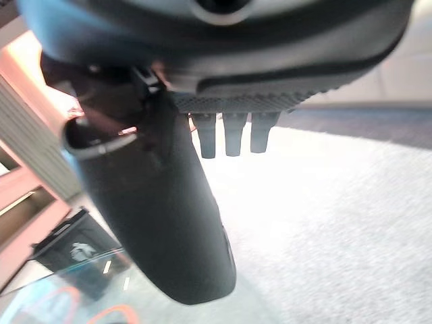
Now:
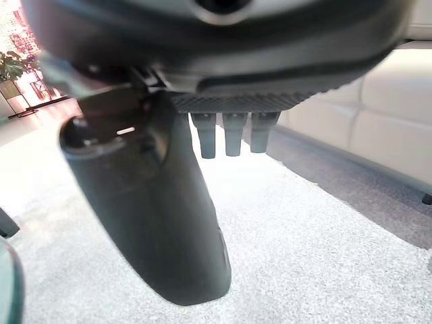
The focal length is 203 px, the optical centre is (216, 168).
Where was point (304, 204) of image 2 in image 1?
out of view
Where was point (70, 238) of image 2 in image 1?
hidden
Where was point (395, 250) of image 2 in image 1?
out of view
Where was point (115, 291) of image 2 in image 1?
[248, 312]
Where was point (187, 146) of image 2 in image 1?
on the gripper
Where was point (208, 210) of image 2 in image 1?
on the gripper
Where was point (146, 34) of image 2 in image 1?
on the gripper
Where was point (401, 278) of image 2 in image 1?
out of view
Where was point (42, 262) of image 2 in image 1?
hidden
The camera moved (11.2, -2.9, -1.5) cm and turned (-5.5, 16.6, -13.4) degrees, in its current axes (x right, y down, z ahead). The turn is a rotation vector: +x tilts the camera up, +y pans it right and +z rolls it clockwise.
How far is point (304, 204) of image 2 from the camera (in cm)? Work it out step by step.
Match in image 1: out of view, so can't triangulate
Depth by eye ≈ 61.8 cm
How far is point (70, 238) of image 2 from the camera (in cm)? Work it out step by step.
Match in image 1: hidden, so can't triangulate
Depth by eye ≈ 70.3 cm
